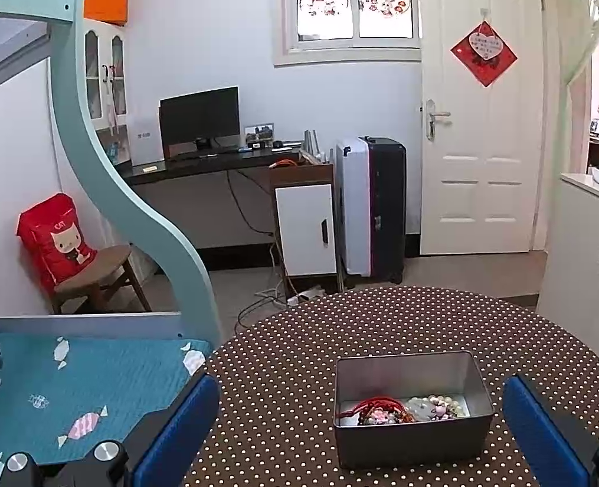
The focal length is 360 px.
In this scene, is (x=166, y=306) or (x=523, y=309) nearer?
(x=523, y=309)

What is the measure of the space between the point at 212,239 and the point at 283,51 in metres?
1.324

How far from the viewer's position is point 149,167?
1956mm

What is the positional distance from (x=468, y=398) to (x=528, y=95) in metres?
2.214

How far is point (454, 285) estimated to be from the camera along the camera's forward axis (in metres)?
1.925

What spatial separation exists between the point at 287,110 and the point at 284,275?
3.290 ft

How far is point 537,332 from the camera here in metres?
0.424

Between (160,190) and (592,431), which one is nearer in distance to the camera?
(592,431)

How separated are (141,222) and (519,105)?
7.084ft

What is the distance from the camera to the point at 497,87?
5.964ft

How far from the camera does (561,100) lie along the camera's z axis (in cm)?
176.2

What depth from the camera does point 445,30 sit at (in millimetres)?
1745

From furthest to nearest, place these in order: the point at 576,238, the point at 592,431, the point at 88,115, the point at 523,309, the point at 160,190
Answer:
the point at 160,190 > the point at 576,238 > the point at 88,115 > the point at 523,309 > the point at 592,431

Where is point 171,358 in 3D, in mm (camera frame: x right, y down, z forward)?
(-349, 292, 885)

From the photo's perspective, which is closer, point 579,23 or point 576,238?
point 576,238

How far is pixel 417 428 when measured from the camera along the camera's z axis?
257mm

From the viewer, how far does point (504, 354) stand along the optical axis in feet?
1.314

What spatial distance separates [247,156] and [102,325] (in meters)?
1.120

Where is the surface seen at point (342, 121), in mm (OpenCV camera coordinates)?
(243, -744, 2112)

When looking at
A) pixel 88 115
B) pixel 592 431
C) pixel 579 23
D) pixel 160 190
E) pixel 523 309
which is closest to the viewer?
pixel 592 431

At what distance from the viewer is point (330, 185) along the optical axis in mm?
1660

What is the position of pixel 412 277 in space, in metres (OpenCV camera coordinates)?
(0.667, 0.200, 2.068)

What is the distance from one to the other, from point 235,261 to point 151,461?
96.33 inches
